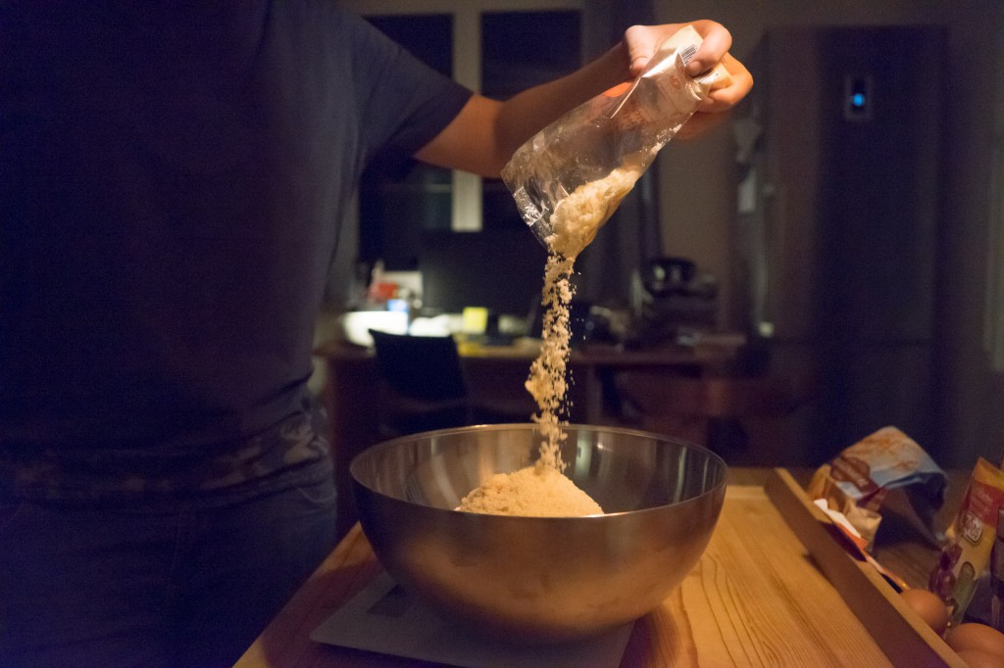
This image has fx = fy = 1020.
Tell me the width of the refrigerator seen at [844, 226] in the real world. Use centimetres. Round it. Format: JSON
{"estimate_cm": 60}
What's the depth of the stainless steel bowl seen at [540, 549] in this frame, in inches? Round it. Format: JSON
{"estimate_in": 29}
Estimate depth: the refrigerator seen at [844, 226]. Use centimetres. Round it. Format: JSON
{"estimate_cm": 301}
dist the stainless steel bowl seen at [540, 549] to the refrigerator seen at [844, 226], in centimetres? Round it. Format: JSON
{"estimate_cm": 253}
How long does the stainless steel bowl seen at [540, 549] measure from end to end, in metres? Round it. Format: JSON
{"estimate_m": 0.26}
